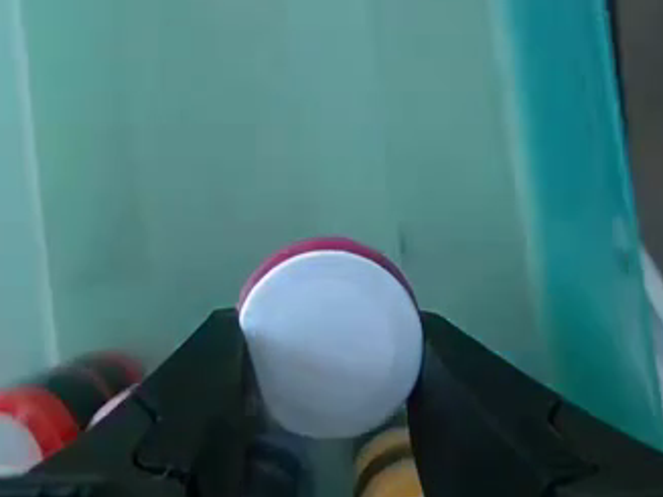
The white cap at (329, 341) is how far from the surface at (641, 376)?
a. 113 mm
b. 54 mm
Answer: a. 113 mm
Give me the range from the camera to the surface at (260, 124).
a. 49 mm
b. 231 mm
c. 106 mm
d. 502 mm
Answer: b. 231 mm
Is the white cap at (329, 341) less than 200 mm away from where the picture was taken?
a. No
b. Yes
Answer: b. Yes
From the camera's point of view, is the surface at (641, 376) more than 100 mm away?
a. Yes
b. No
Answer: a. Yes
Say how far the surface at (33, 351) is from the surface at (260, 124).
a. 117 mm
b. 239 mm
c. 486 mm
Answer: a. 117 mm
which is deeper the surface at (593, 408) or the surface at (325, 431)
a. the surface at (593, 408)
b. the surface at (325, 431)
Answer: a. the surface at (593, 408)
